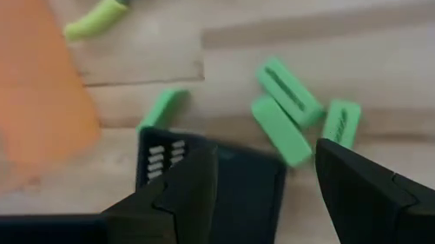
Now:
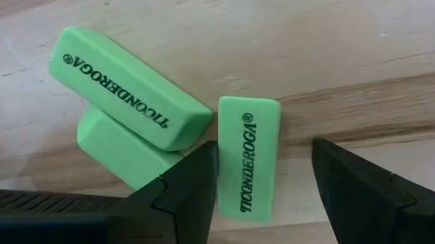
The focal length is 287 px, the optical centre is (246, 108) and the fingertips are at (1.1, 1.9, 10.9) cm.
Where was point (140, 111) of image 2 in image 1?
[293, 101]
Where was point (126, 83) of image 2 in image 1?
[291, 87]
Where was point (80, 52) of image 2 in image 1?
[275, 68]
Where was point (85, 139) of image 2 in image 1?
[256, 112]
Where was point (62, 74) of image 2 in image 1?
[262, 77]
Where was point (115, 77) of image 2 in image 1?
[287, 83]
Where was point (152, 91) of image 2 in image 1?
[302, 93]
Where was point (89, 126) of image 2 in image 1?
[263, 105]
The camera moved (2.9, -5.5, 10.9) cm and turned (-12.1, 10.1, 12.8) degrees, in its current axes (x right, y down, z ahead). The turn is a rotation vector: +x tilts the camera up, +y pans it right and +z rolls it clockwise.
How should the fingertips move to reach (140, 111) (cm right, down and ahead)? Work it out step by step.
In image 1: (293, 101)
Lens distortion: small
Without the rotation = (293, 101) rotated by (12.1, -10.1, -12.8) degrees = (233, 35)
Shift in x = 233 − 140 = 93 px
Pixels from centre = 233 − 246 = -13 px
Depth = (focal length × move right − pixels from centre × move ahead) / shift = (287 × 2.9 − (-13) × 10.9) / 93 = (832.3 − (-141.7)) / 93 = 974 / 93 = 10.5 cm
Right of the camera = (x − centre x) × depth / focal length = (140 − 246) × 10.5 / 287 = -3.9 cm
Down from the camera = (y − centre y) × depth / focal length = (111 − 108) × 10.5 / 287 = 0.1 cm
Offset = (right, down, depth) − fingertips = (-3.9, 0.1, 10.5) − (1.1, 1.9, 10.9) = (-5.0, -1.8, -0.4) cm
Between the fingers? maybe
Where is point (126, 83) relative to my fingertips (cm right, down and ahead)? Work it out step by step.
In image 1: (291, 87)
Lens distortion: small
Without the rotation = (291, 87) rotated by (12.1, -10.1, -12.8) degrees = (228, 21)
Shift in x = 228 − 126 = 102 px
Pixels from centre = 228 − 246 = -18 px
Depth = (focal length × move right − pixels from centre × move ahead) / shift = (287 × 2.9 − (-18) × 10.9) / 102 = (832.3 − (-196.2)) / 102 = 1028.5 / 102 = 10.1 cm
Right of the camera = (x − centre x) × depth / focal length = (126 − 246) × 10.1 / 287 = -4.2 cm
Down from the camera = (y − centre y) × depth / focal length = (83 − 108) × 10.1 / 287 = -0.9 cm
Offset = (right, down, depth) − fingertips = (-4.2, -0.9, 10.1) − (1.1, 1.9, 10.9) = (-5.3, -2.8, -0.8) cm
Between the fingers? no
